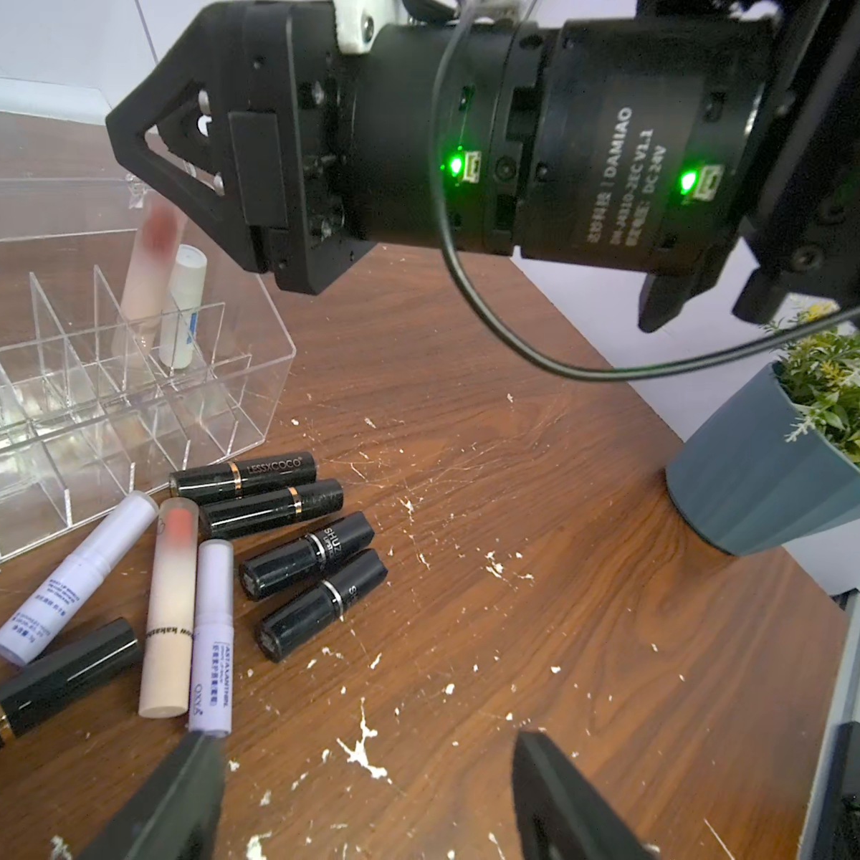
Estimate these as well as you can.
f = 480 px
Could you work out the full three-part move from my fingertips to the white tube at (186,311)?
A. left 0.101 m, up 0.036 m, forward 0.227 m B. right 0.101 m, down 0.036 m, forward 0.227 m C. right 0.101 m, up 0.036 m, forward 0.227 m D. left 0.101 m, down 0.036 m, forward 0.227 m
=> A. left 0.101 m, up 0.036 m, forward 0.227 m
